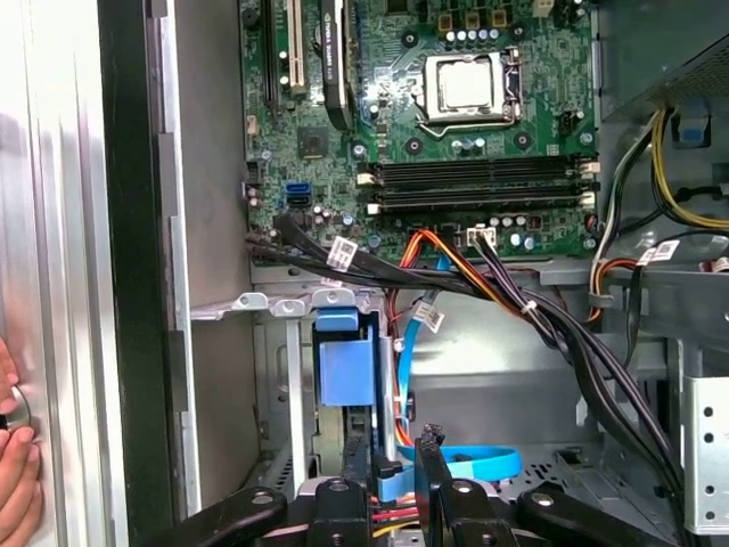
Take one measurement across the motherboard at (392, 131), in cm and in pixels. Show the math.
Real size ≈ 24.5 cm
Opposite edges: (244, 131), (595, 131)
Size in pixels = 595 - 244 = 351 px
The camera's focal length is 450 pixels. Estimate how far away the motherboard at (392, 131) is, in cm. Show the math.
Depth = focal length × real size / size in pixels = 450 × 24.5 / 351 = 31.4 cm
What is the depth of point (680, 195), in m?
0.314
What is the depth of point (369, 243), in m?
0.315
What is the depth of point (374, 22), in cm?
31.5
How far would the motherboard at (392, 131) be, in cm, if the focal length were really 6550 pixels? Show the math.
Depth = focal length × real size / size in pixels = 6550 × 24.5 / 351 = 457.2 cm
